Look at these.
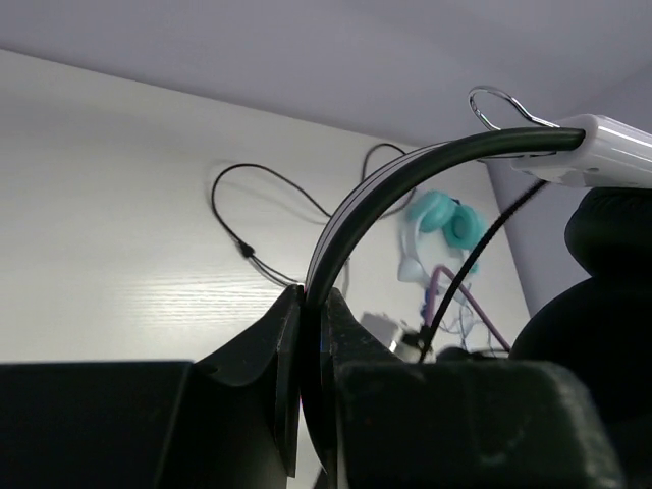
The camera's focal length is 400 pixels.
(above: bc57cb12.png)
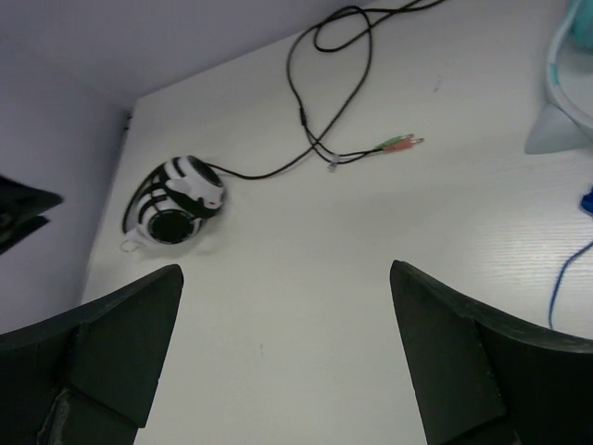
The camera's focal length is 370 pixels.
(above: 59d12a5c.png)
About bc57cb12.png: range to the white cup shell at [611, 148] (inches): 5
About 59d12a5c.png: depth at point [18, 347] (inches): 3
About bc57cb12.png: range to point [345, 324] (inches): 4
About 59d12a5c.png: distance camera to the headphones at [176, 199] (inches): 20
